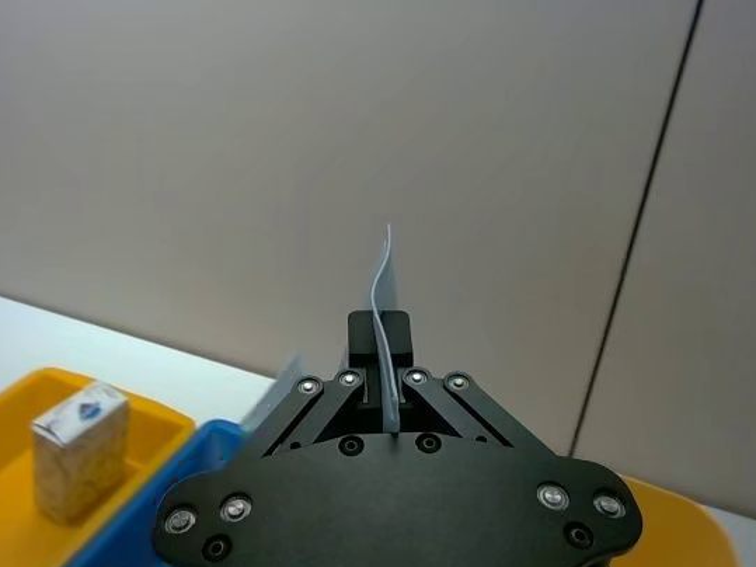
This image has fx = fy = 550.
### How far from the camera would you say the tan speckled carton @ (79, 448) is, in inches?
15.2 in.

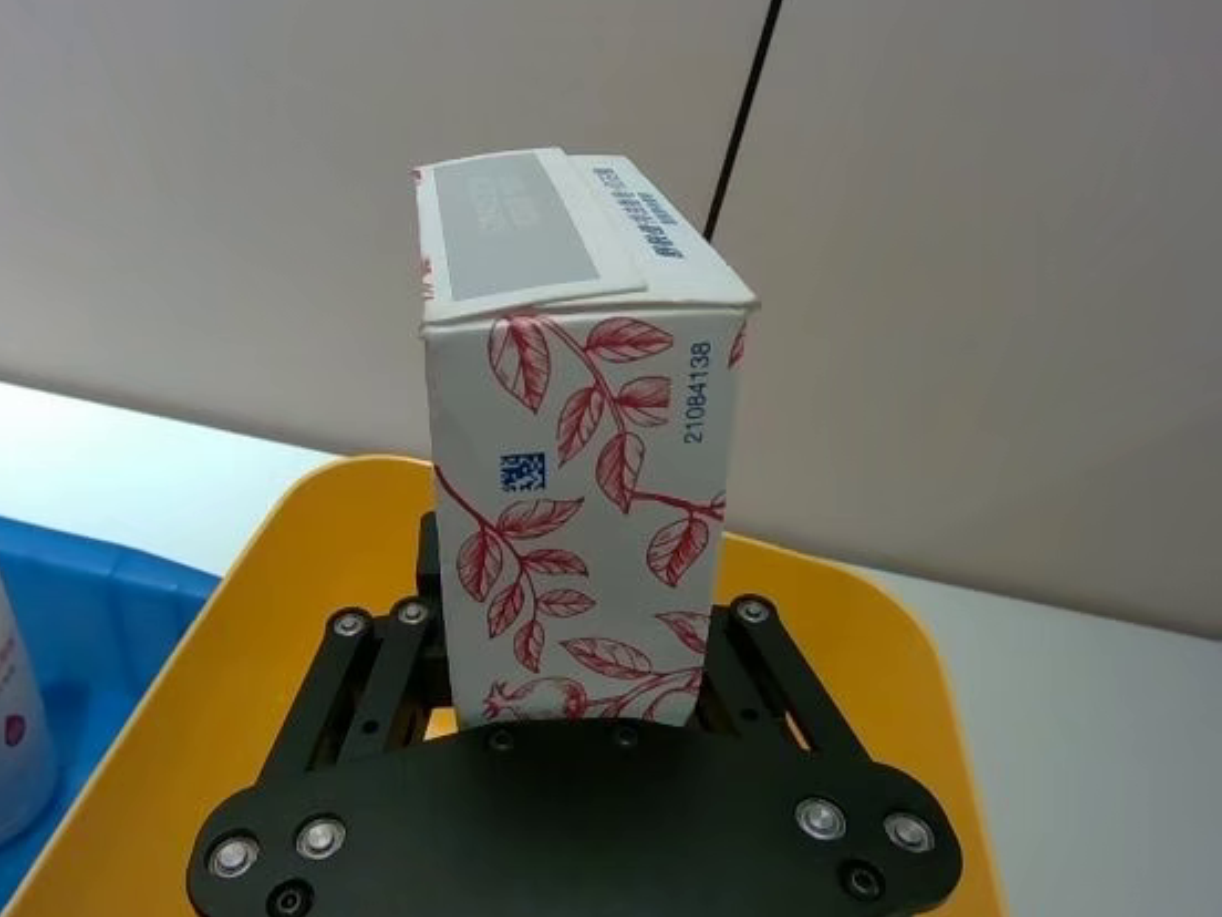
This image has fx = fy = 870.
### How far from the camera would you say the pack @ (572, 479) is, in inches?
4.1 in.

